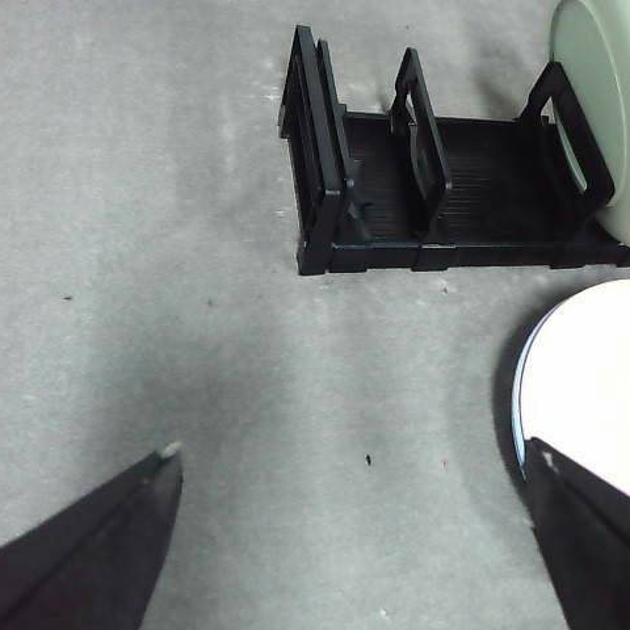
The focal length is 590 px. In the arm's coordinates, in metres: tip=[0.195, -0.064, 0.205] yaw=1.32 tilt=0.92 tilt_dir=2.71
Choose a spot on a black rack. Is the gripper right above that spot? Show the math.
Black rack: pixel (410, 189)
Spot straight below the gripper: (268, 582)
Offset right in the image: about 0.074 m
Offset up in the image: about 0.235 m
Image right, in the arm's axes = (cos(yaw), sin(yaw)) = (cos(1.32), sin(1.32)) = (0.248, 0.969)
Image up, in the arm's axes = (-sin(yaw), cos(yaw)) = (-0.969, 0.248)
Move = offset right * image right + offset up * image up = 0.074 * (0.248, 0.969) + 0.235 * (-0.969, 0.248) = (-0.209, 0.130) m
Goal = tip + move = (0.195, -0.064) + (-0.209, 0.130) = (-0.014, 0.066) m
Distance to move = sqrt((-0.209)^2 + 0.130^2) = 0.246 m
Lined up (within 0.02 m)? 0.246 >= 0.02, so no
